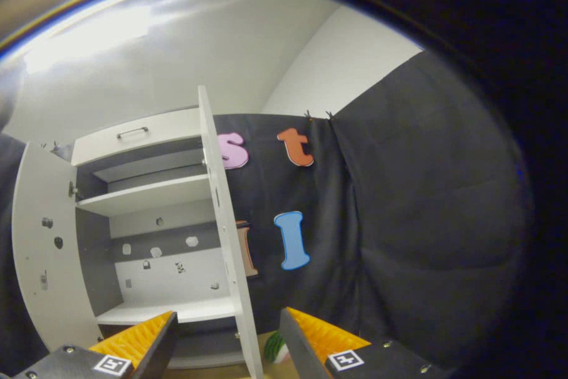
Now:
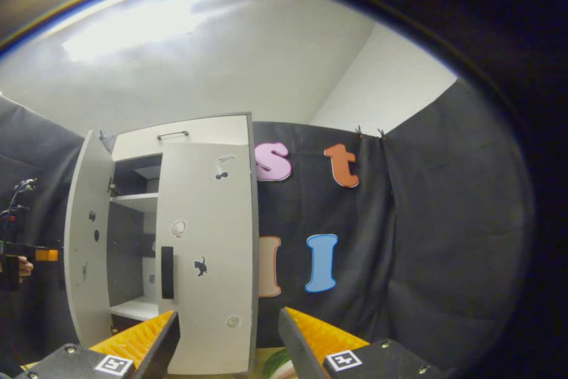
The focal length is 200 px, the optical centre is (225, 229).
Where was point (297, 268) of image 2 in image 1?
[270, 249]
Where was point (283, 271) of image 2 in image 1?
[256, 253]
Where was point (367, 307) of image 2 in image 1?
[347, 277]
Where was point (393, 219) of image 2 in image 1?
[353, 191]
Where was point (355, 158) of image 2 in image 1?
[307, 139]
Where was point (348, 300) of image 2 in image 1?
[326, 273]
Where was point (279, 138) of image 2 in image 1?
[233, 129]
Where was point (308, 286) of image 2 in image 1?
[284, 264]
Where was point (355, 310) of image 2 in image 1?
[336, 281]
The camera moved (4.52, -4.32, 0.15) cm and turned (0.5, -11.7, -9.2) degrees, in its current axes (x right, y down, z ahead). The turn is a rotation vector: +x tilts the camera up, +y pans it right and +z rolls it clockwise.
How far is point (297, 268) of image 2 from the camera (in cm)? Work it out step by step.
In image 1: (270, 249)
Lens distortion: too large to triangulate
Depth by eye: about 90.2 cm
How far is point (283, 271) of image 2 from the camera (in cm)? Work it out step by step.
In image 1: (256, 253)
Lens distortion: too large to triangulate
Depth by eye: about 90.7 cm
